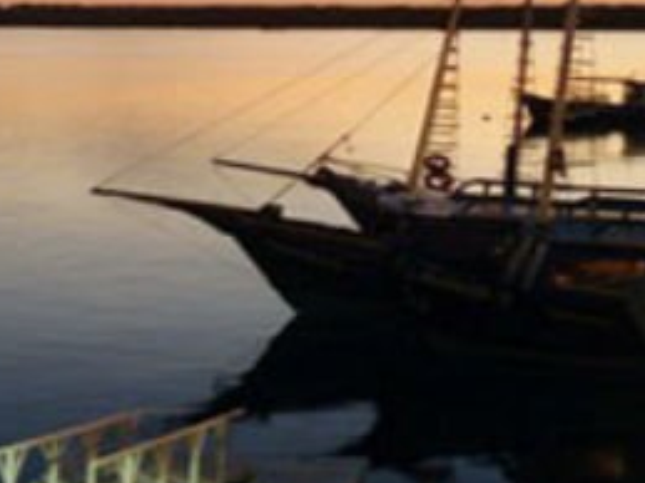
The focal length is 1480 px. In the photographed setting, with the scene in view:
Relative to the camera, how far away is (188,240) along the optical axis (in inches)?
2714

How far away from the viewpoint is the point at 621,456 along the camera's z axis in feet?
110

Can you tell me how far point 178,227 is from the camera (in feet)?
239

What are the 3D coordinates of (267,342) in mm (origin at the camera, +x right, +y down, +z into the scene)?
(-1739, 3204, 47702)

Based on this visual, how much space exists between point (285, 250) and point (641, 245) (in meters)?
11.0

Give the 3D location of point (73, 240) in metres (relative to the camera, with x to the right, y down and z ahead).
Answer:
(-11.36, -0.09, 68.11)

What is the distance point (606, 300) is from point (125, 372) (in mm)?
15155

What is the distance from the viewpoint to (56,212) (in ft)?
253

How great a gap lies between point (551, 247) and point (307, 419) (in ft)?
30.9

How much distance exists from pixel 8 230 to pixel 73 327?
21.7 m

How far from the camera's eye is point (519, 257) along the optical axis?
128ft

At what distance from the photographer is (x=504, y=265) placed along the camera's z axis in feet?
127

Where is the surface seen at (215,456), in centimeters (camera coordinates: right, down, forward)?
(-186, 375, 2623)

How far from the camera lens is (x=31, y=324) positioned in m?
49.7

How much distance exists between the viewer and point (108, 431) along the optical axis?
35307 millimetres

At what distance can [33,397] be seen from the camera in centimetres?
4062
